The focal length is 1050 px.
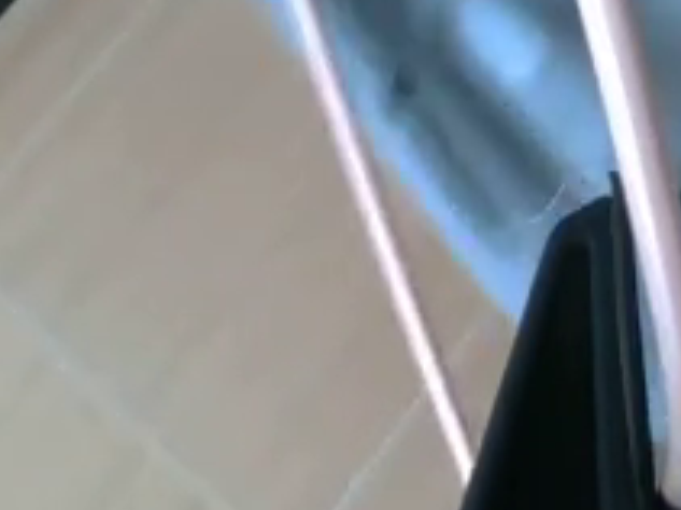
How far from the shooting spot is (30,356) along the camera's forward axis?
1.53m

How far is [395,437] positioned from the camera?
3.915 ft

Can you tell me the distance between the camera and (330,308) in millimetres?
1313

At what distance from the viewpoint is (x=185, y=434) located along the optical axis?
134.9cm

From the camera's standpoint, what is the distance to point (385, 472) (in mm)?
1183

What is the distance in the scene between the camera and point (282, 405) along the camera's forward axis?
1292 mm

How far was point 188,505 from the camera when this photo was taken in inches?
51.35

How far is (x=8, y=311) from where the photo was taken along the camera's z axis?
1.59 metres
